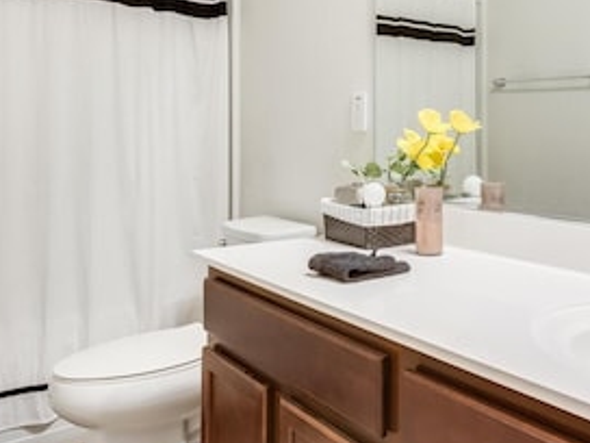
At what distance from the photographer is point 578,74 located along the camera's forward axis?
125cm

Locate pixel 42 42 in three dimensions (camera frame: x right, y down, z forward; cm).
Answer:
(-86, -64, 228)

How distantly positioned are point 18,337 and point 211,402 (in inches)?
42.3

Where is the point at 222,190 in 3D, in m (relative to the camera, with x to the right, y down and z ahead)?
(-0.28, -0.14, 2.62)

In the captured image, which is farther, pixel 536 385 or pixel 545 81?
pixel 545 81

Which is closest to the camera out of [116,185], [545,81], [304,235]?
[545,81]

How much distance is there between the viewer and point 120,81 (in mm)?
2405

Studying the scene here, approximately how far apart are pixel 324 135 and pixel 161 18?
867mm

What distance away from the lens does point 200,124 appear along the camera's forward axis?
2.56 m

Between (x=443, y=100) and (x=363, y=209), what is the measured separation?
0.39 m

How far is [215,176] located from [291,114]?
51 centimetres

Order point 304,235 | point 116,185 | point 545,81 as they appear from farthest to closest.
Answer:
point 116,185, point 304,235, point 545,81

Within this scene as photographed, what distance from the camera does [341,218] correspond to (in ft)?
5.25

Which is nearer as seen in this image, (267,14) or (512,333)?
(512,333)

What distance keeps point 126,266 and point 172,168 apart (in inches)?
15.6

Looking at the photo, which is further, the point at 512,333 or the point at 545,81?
the point at 545,81

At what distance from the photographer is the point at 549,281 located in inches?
47.1

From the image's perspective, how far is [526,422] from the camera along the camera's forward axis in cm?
74

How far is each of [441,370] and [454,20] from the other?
1036 millimetres

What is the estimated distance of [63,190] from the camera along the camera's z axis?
2.36 metres

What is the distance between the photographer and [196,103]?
254 centimetres

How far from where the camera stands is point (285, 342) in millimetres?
1244

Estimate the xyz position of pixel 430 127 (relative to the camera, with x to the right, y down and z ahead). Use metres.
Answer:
(0.35, -0.24, 1.50)
